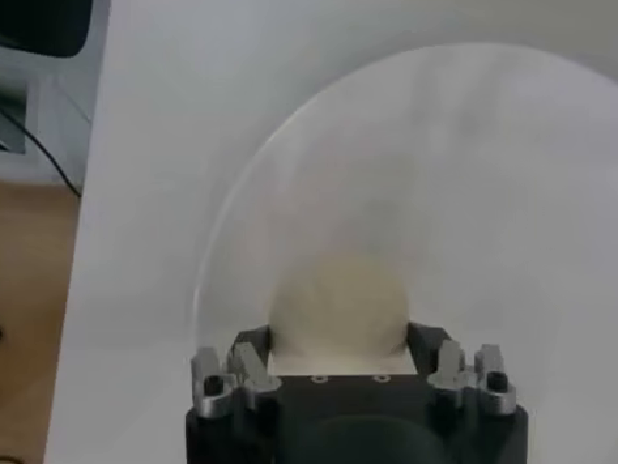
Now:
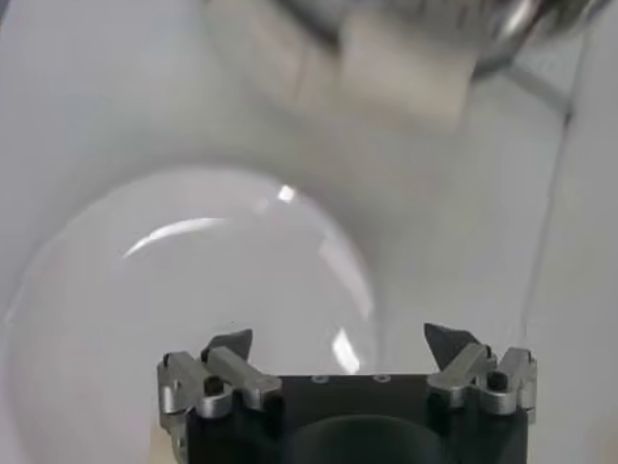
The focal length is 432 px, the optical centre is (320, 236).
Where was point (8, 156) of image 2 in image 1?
[162, 78]
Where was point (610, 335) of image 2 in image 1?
out of view
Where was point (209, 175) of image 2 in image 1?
[449, 58]
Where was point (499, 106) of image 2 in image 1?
out of view
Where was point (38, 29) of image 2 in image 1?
out of view
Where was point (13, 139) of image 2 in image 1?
[165, 53]
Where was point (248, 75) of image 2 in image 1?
out of view
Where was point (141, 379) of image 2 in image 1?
hidden
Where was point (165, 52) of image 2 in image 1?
out of view
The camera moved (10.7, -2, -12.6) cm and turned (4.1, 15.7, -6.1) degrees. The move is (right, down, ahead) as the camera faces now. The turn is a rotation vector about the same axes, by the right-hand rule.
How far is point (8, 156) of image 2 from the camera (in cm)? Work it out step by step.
Match in image 1: (162, 78)
Lens distortion: small
With the camera's turn undone = (162, 78) rotated by (-4.1, -15.7, 6.1) degrees = (35, 68)
Disparity in y = 68 − 156 = -88 px
Pixels from centre = 68 − 236 = -168 px
Depth = (focal length × move down − pixels from centre × move ahead) ÷ disparity = (432 × (-2) − (-168) × (-12.6)) ÷ (-88) = (-864 − 2116.8) ÷ (-88) = -2980.8 ÷ (-88) = 33.9 cm
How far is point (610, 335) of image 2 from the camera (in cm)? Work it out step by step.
Match in image 1: out of view, so can't triangulate
Depth by eye ≈ 43.6 cm
